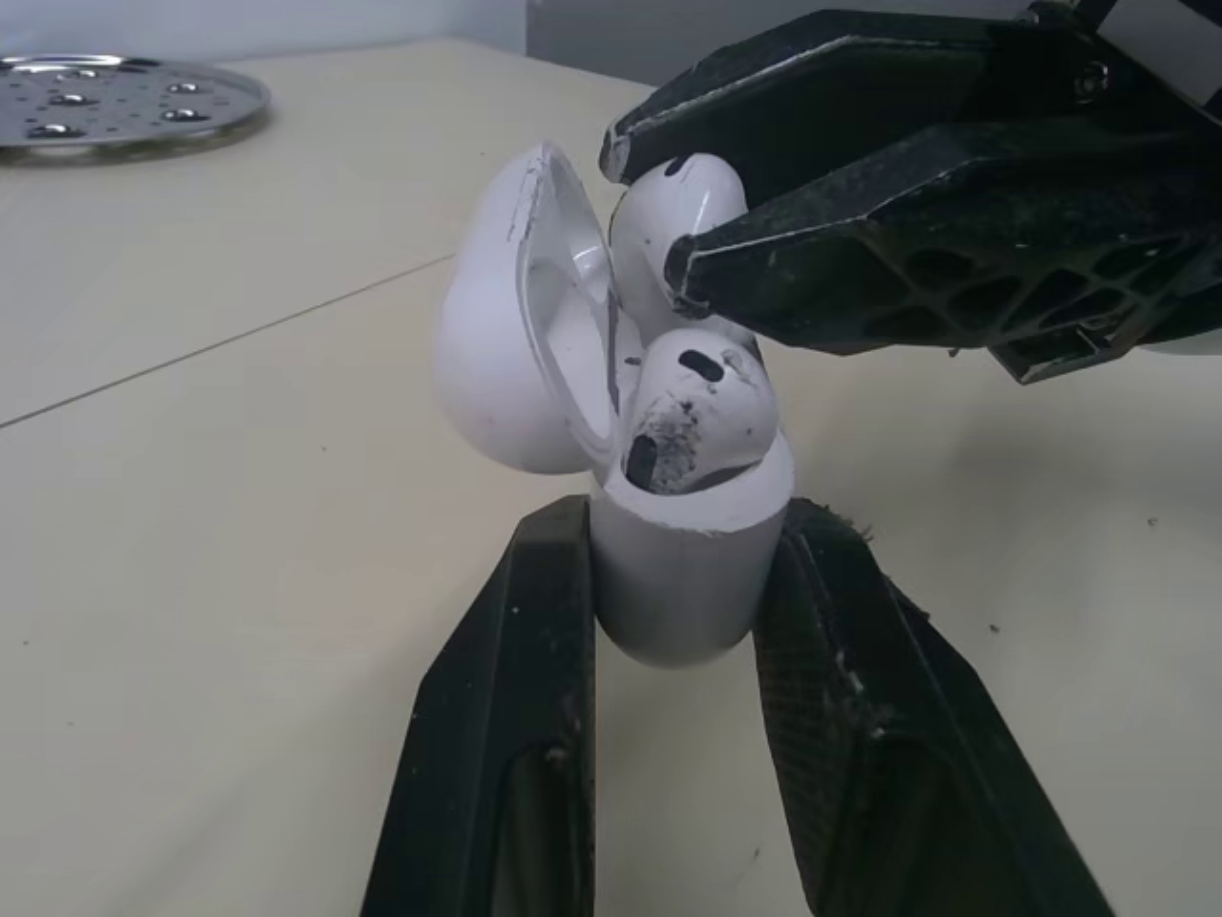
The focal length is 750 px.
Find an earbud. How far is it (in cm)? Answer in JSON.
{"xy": [701, 421], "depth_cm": 7.0}
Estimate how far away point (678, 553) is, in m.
0.071
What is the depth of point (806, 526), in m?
0.076
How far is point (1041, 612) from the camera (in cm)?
18.4
